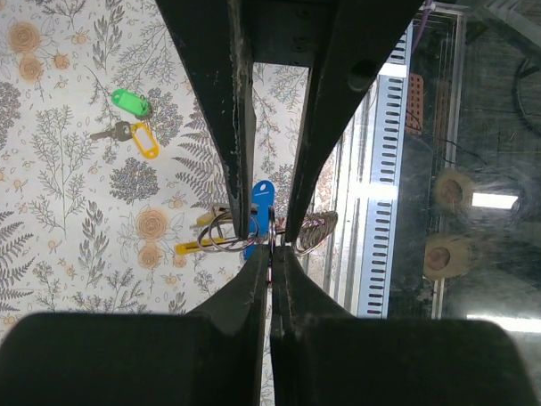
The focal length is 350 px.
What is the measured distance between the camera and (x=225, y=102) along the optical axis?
106 millimetres

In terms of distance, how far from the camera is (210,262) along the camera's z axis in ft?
1.458

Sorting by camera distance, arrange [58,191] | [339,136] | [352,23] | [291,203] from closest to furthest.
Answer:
[352,23]
[339,136]
[291,203]
[58,191]

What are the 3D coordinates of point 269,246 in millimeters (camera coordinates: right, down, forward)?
(0, 17, 139)

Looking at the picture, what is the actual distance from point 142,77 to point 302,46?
407 mm

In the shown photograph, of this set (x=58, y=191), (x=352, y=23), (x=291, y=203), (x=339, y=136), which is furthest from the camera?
(x=58, y=191)

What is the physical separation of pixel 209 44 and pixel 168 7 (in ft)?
0.042

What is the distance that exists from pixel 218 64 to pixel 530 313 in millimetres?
547

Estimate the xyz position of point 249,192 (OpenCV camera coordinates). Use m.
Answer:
(-0.008, -0.004, 0.134)

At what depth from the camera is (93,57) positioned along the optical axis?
1.470 feet

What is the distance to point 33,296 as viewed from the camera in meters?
0.436

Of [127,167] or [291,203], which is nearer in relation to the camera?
[291,203]

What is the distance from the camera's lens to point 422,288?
451 mm

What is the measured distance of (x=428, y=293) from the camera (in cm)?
45.2

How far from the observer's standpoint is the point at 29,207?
0.439 meters

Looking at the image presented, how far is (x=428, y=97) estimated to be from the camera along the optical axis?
1.515ft

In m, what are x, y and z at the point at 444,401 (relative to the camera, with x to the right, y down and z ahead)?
(0.015, 0.017, 0.028)

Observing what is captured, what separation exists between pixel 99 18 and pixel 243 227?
44.6 cm

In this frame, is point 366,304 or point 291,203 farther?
point 366,304

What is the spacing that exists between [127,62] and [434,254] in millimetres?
473

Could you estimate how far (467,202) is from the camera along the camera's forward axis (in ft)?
1.502

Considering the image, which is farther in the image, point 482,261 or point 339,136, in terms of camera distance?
point 482,261

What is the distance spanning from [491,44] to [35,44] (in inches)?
23.84
